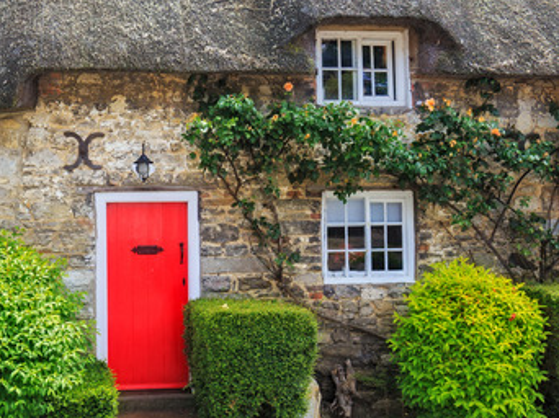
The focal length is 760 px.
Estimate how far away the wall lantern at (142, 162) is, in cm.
768.0
